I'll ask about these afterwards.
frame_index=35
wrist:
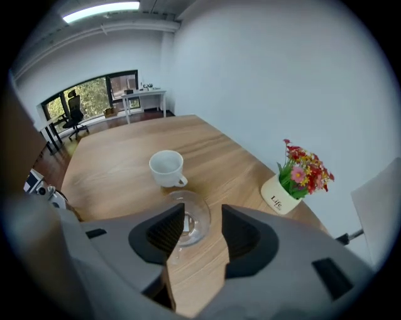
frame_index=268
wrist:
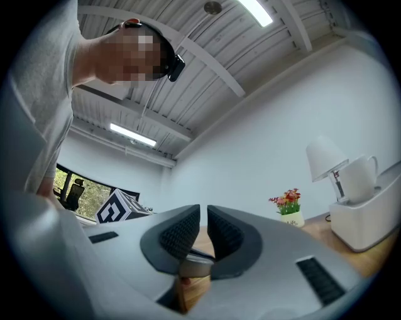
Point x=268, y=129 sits 1.042 meters from the camera.
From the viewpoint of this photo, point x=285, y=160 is 0.803 meters away.
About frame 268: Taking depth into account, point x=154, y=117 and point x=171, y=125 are 0.469 meters apart.
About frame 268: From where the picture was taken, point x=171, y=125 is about 2.236 meters away.
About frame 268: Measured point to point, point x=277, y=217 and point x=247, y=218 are 1.075 meters apart.
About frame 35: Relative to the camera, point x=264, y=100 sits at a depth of 0.581 meters.
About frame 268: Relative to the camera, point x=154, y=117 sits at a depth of 1.996 meters.
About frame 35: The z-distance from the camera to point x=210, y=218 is 0.203 meters.
